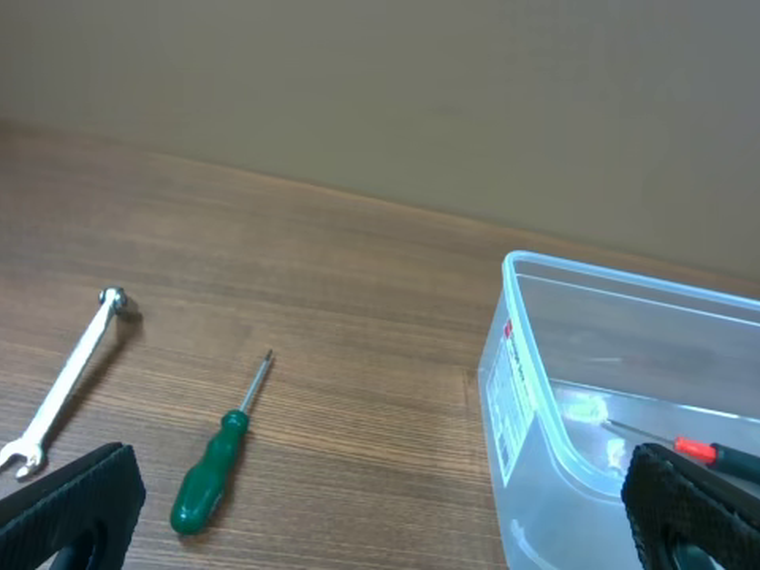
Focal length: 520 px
What vertical correction in the tool frame aligns the tool tip with the green screwdriver near x=201, y=491?
=> Down 123 millimeters.
Where along the depth axis is the container near x=694, y=363, counting from the camera?
=> 377 millimeters.
depth of the green screwdriver near x=201, y=491
=> 245 millimeters.
